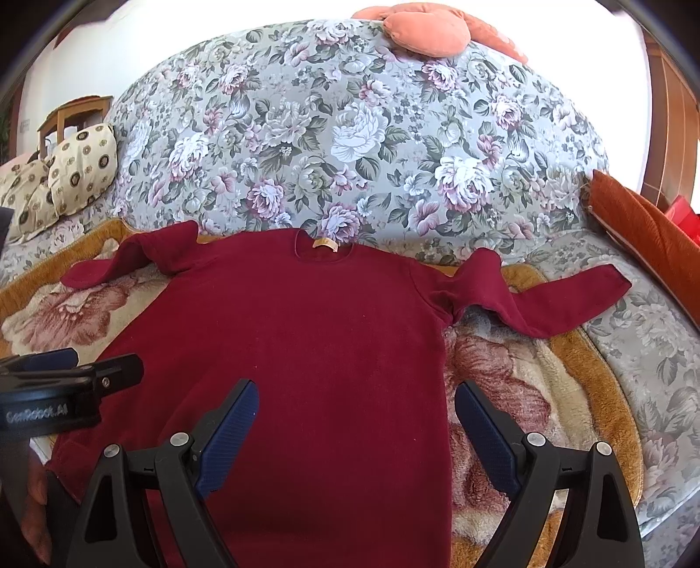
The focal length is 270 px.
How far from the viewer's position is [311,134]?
44.3cm

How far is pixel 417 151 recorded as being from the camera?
1.443 ft

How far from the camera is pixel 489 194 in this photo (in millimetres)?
438

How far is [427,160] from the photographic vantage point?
0.44m

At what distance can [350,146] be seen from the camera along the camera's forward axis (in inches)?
17.51

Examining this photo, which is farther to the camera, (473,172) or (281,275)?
(473,172)

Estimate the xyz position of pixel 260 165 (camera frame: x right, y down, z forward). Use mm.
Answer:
(-180, -283, 455)

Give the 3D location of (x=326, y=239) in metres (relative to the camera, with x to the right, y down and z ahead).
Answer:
(-0.046, -0.126, 0.471)

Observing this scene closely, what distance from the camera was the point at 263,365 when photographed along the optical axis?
0.22 meters

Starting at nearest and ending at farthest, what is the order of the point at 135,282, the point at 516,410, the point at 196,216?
1. the point at 516,410
2. the point at 135,282
3. the point at 196,216

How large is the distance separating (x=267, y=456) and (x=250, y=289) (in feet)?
0.71

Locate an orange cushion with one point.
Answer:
(647, 227)

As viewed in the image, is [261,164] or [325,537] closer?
[325,537]

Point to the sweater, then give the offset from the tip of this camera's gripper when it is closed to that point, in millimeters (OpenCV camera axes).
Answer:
(297, 331), offset (-56, -14, 139)

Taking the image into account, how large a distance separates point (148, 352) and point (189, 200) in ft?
1.35

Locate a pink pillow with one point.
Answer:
[429, 34]

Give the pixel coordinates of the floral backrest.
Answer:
(350,130)

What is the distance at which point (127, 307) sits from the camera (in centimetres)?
27.0

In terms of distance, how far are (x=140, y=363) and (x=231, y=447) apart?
98 mm

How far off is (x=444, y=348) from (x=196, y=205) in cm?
54.5

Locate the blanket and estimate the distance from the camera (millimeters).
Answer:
[546,385], 242 millimeters

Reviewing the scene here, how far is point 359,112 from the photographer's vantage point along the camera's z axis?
42.5cm
